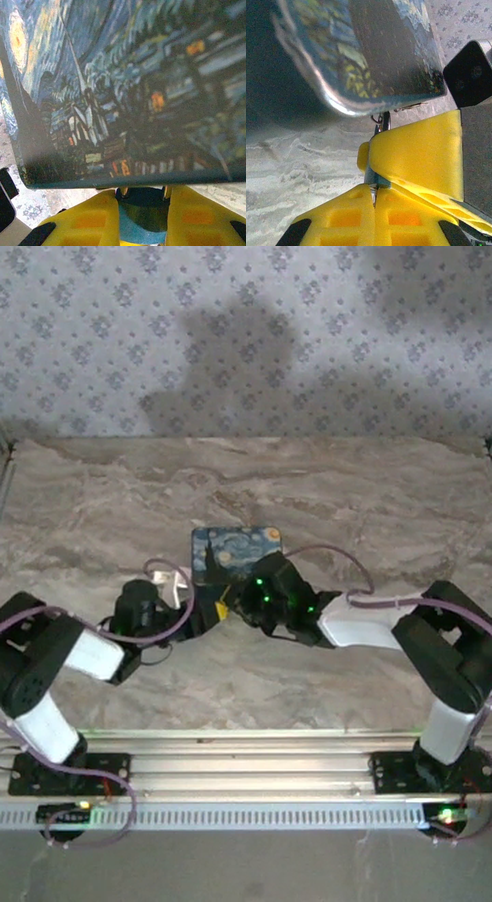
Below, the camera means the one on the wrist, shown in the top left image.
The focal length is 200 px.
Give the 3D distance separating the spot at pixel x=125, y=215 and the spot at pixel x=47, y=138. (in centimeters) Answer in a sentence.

The spot at pixel x=125, y=215 and the spot at pixel x=47, y=138 sit about 4.6 cm from each other.

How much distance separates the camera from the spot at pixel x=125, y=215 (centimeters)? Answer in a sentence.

The z-distance from the camera to the spot at pixel x=125, y=215 is 6.8 cm.

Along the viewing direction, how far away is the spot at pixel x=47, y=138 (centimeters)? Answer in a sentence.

As far as I can tell, the spot at pixel x=47, y=138 is 8.7 cm from the camera.

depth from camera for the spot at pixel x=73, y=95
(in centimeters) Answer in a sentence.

The distance between the lens and the spot at pixel x=73, y=95 is 6.9 cm.

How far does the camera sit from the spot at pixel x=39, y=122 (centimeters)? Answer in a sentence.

From where the picture was taken, the spot at pixel x=39, y=122 is about 9.0 cm away.

